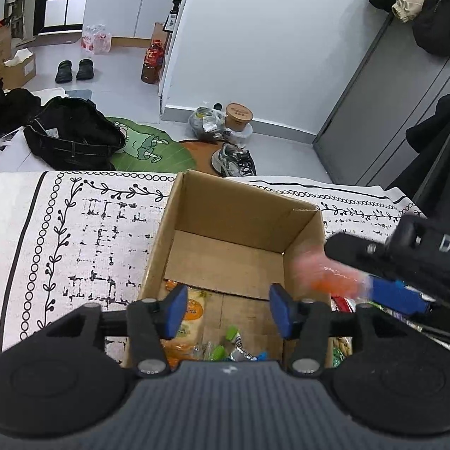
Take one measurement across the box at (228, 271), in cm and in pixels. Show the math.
True size ~ 16.8 cm
Endpoints: (204, 342), (257, 187)
Size in pixels = sqrt((257 - 204)**2 + (342 - 187)**2) = 164 px
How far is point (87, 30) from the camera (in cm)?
146.0
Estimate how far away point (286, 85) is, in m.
1.20
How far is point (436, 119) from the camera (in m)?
0.52
